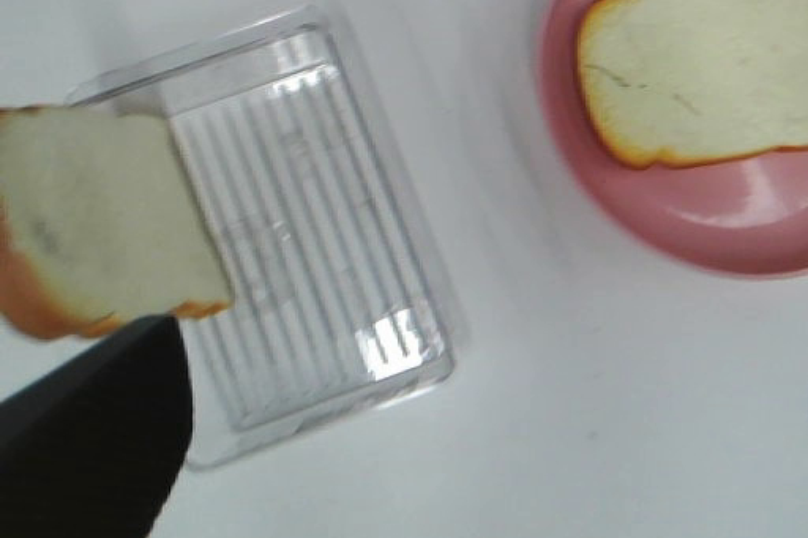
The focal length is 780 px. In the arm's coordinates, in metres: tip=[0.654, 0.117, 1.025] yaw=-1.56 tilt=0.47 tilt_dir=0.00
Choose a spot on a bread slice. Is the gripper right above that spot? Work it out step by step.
Bread slice: pixel (706, 68)
Where the gripper would land: (485, 278)
Error right in the image ≈ 0.114 m
Error up in the image ≈ 0.112 m
Image right, in the arm's axes = (cos(yaw), sin(yaw)) = (cos(-1.56), sin(-1.56)) = (0.011, -1.000)
Image up, in the arm's axes = (-sin(yaw), cos(yaw)) = (1.000, 0.011)
Move = error right × image right + error up × image up = 0.114 × (0.011, -1.000) + 0.112 × (1.000, 0.011) = (0.113, -0.113) m
Goal = tip + move = (0.654, 0.117) + (0.113, -0.113) = (0.767, 0.004) m
Distance to move = √(0.113² + (-0.113)²) = 0.160 m
Lined up (within 0.02 m)? 0.160 ≥ 0.02, so no
